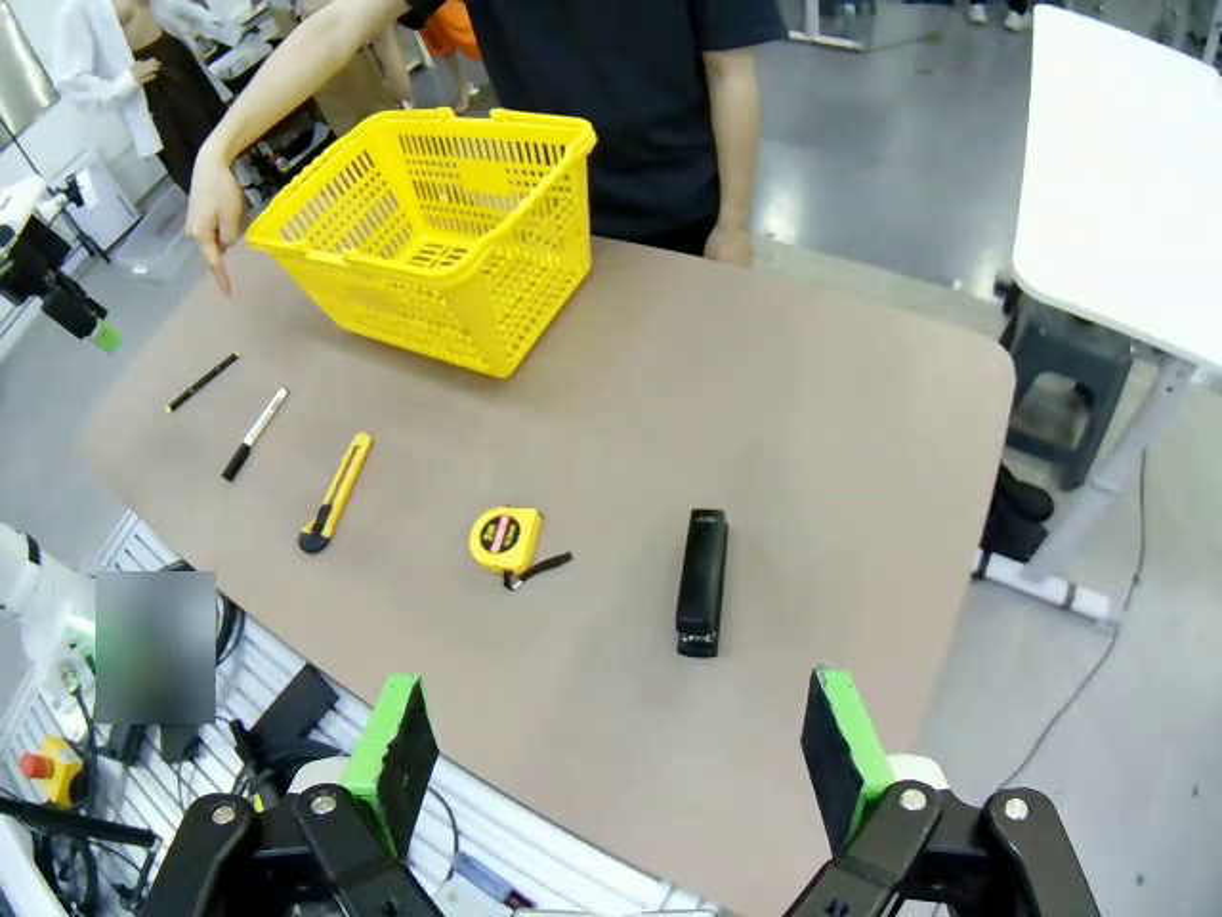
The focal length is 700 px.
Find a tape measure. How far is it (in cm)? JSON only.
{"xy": [503, 539], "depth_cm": 61.2}
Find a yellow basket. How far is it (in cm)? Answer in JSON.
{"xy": [434, 230], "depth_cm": 89.0}
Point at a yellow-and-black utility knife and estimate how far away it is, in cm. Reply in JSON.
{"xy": [316, 535], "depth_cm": 66.2}
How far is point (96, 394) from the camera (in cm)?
239.6
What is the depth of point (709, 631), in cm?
51.5
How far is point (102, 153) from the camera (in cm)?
294.1
